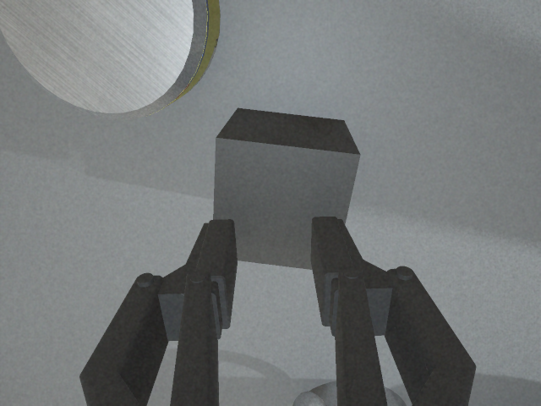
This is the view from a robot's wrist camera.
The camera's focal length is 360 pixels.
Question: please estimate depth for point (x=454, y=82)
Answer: About 6.7 inches.

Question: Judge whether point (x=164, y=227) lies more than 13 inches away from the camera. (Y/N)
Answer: N.

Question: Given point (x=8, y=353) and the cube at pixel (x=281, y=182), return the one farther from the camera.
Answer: Point (x=8, y=353).

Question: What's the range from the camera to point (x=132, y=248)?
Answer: About 8.9 inches.

